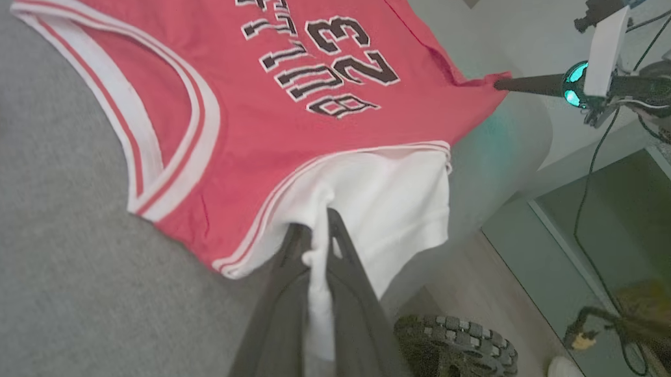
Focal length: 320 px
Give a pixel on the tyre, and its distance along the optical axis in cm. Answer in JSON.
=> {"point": [458, 346], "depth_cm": 48.2}
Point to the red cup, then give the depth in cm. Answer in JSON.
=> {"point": null, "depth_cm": null}
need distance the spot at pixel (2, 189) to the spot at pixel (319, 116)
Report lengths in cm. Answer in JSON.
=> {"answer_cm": 19.4}
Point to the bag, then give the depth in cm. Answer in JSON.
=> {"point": null, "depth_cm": null}
